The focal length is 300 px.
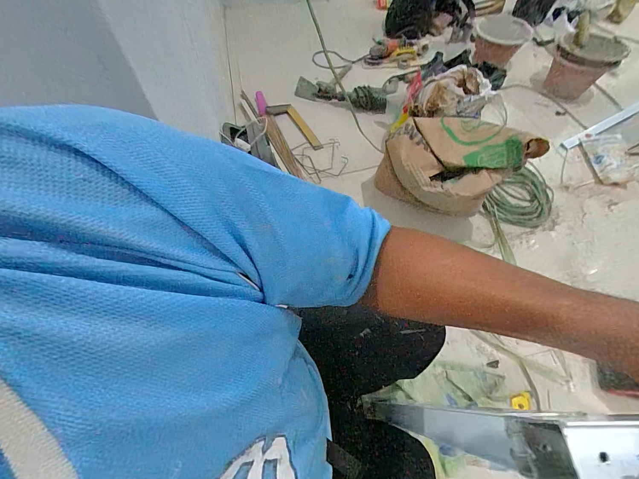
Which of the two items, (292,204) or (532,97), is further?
(532,97)

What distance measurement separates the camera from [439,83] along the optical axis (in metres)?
0.923

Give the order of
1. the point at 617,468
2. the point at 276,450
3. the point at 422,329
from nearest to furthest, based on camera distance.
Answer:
the point at 617,468
the point at 276,450
the point at 422,329

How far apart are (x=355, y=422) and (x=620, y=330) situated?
1.407 ft

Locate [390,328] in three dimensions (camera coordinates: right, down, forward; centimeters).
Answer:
(12.6, 15.9, 53.1)

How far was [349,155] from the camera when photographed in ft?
4.089

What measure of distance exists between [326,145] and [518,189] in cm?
70.4

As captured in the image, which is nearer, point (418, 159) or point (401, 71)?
point (418, 159)

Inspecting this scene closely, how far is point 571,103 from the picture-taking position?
1292 mm

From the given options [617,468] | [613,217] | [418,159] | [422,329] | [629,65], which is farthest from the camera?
[629,65]

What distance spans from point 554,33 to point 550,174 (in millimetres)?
870

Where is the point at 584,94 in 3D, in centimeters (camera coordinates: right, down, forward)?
(114.7, -62.9, 129.3)

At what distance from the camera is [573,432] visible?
0.160 m

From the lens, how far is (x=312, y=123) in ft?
4.982

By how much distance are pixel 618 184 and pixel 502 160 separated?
0.636m

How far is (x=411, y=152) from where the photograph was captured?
87.4cm

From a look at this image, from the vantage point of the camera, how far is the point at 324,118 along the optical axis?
1466 millimetres

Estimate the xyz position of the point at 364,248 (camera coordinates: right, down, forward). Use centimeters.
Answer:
(4.5, 0.9, 29.8)

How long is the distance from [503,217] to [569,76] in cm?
75.6

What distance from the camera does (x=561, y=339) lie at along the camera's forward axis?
0.231 meters

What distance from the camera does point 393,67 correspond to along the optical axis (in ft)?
4.914

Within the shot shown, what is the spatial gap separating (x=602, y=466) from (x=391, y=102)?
4.313ft

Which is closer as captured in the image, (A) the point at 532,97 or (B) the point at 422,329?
(B) the point at 422,329
